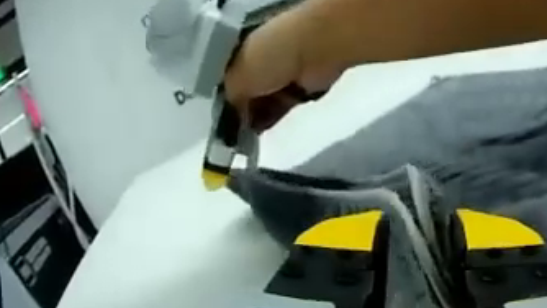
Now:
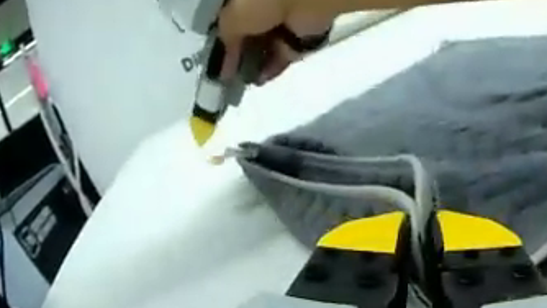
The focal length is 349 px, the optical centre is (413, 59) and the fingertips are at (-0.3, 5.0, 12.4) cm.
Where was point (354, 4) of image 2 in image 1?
[362, 57]
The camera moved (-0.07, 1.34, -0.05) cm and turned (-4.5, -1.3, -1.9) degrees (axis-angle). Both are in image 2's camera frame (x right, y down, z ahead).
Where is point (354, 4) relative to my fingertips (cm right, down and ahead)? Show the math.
Same point in image 1: (362, 57)
Lens distortion: too large to triangulate
Depth ≈ 23.3 cm
Right of the camera = (x - centre x) · depth / focal length = (354 - 413) · 23.3 / 349 = -3.9 cm
Down from the camera = (y - centre y) · depth / focal length = (4 - 59) · 23.3 / 349 = -3.7 cm
From the fingertips = (right, down, depth) - fingertips = (-3.9, -3.7, 23.3) - (-0.3, 5.0, 12.4) = (-3.6, -8.7, 10.9) cm
Would the fingertips close on that exact spot? no
